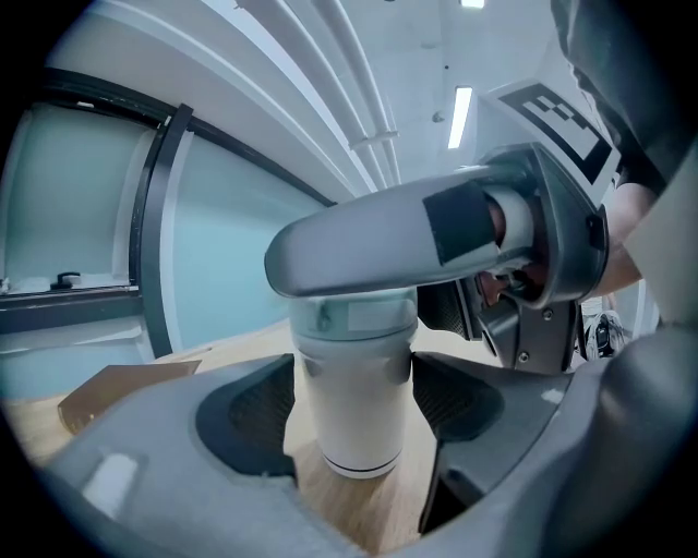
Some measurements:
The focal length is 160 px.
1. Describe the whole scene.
A gripper with dark pads is around a white cylindrical container on a light wooden table, with a grey device part extending over the top of it. Frosted, pale blue-green panels with dark frames are on the left, and white pipes and lights run along the ceiling. Part of a person's arm is visible on the right.
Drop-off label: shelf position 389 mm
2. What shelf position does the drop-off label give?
The label gives a shelf position of 389 mm.
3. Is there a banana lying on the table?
No, there is no banana on the table.
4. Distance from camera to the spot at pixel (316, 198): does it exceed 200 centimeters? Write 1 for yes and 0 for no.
0
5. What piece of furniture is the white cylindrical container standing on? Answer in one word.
Table
